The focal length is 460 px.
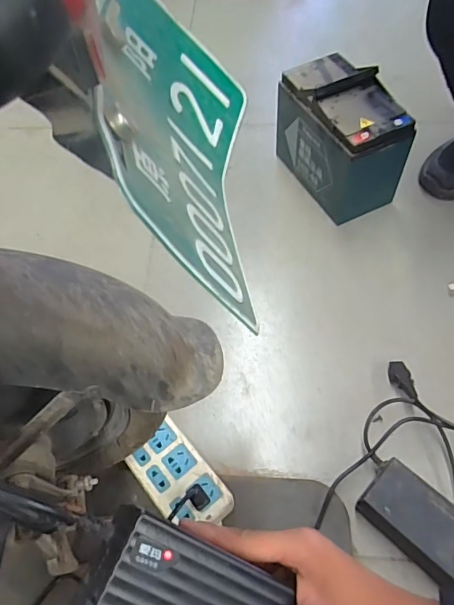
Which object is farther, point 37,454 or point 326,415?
point 326,415

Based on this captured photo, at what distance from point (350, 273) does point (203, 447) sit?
0.386 metres

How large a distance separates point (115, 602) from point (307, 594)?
0.392 ft

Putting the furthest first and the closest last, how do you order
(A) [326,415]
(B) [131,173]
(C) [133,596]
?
(A) [326,415] > (C) [133,596] > (B) [131,173]

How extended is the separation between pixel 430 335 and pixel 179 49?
1.953 feet

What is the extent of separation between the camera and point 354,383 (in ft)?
2.225

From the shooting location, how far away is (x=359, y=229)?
33.06 inches

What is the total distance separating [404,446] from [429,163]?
546mm

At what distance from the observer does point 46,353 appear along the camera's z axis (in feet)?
0.969

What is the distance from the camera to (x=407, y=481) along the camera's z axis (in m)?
0.537

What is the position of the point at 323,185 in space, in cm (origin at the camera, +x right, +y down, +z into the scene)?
(17.3, -20.9, 82.0)

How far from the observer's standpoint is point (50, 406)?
1.105ft

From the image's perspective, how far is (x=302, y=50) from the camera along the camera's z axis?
1.244m

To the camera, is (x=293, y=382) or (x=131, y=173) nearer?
(x=131, y=173)

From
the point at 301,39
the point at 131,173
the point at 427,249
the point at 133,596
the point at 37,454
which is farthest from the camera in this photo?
the point at 301,39

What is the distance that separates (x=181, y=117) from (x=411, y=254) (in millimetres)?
638

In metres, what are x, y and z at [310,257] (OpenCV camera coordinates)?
(0.147, -0.079, 0.803)

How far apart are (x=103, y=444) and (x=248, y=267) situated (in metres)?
0.412

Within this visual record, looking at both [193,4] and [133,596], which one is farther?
[193,4]

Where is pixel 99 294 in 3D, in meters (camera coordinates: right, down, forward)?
(-0.090, -0.005, 0.324)

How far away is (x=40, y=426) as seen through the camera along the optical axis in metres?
0.340

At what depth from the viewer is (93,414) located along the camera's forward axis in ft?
1.449

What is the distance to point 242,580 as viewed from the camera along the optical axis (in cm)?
28.3
